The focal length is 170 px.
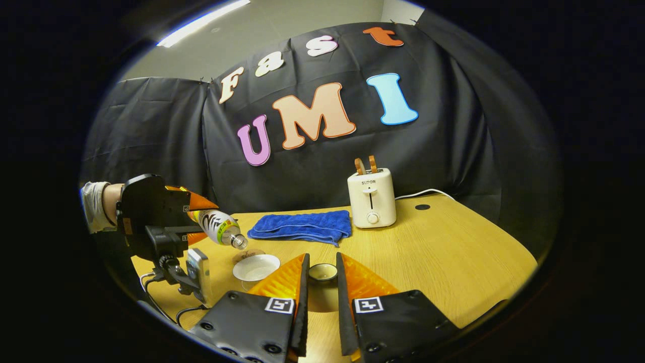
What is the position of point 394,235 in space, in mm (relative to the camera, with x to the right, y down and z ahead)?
(183, 144, 371)

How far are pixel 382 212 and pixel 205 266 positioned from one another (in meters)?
0.433

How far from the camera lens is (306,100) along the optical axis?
78.7cm

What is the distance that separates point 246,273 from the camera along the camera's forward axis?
0.210m

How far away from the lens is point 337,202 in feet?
2.753

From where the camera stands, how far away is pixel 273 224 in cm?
53.1

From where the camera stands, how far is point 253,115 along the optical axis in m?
0.963

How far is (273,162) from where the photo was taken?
3.095ft

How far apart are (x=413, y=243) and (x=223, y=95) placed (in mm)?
1872

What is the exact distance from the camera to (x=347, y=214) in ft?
1.812

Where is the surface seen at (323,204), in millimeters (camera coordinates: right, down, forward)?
(0, 116, 875)

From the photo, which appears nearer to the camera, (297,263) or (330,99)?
(297,263)

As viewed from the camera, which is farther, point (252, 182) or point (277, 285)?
point (252, 182)

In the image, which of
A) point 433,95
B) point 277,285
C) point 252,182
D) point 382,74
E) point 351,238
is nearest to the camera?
point 277,285

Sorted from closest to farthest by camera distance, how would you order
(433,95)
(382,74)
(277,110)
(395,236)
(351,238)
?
1. (395,236)
2. (351,238)
3. (433,95)
4. (382,74)
5. (277,110)

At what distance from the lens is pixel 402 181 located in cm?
63.9

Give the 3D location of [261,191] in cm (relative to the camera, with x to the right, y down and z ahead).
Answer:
(-41.5, 3.8, 102.1)

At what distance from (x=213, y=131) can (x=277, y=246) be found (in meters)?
1.401

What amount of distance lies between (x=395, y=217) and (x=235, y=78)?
5.934 feet

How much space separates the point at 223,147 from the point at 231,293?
4.616 feet

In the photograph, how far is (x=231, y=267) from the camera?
310mm

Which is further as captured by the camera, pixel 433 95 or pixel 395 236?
pixel 433 95

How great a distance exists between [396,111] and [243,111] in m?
1.073
